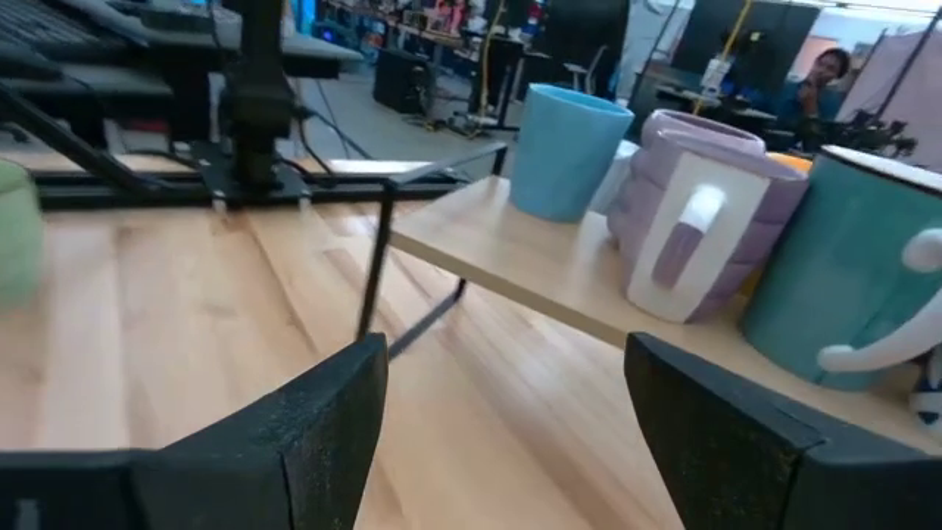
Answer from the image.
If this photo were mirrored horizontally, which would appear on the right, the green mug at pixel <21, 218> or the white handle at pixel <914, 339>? the green mug
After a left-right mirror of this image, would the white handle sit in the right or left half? left
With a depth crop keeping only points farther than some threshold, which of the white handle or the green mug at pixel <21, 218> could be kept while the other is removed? the green mug
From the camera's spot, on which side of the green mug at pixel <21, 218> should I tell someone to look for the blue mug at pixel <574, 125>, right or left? right
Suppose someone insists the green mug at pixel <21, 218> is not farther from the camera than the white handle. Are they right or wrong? wrong
